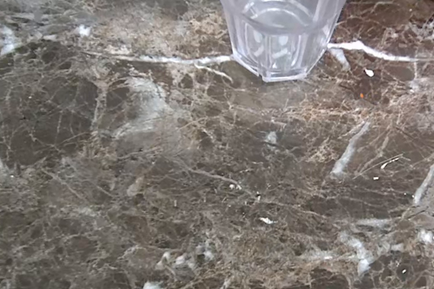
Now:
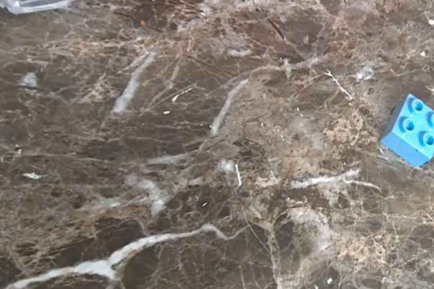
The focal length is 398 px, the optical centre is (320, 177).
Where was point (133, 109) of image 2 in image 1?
[348, 172]
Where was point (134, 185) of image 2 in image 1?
[345, 242]
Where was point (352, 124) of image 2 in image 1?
out of view
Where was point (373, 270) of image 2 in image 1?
out of view
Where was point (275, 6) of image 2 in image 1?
out of view
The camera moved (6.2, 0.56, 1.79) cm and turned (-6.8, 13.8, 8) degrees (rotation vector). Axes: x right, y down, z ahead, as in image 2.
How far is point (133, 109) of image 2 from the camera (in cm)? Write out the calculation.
In image 1: (348, 172)
Lens distortion: small
Corrected for the turn = (348, 172) rotated by (6.8, -13.8, -8) degrees = (247, 127)
Disparity in x = 247 - 133 = 114 px
Pixels from centre = 247 - 320 = -73 px
Depth = (focal length * move right - pixels from centre * move ahead) / disparity = (398 * 6.2 - (-73) * 1.79) / 114 = (2467.6 - (-130.67)) / 114 = 2598.27 / 114 = 22.8 cm
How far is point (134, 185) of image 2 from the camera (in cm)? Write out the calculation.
In image 1: (345, 242)
Lens distortion: small, but non-square pixels can throw off triangulation
Estimated depth ~ 21.5 cm
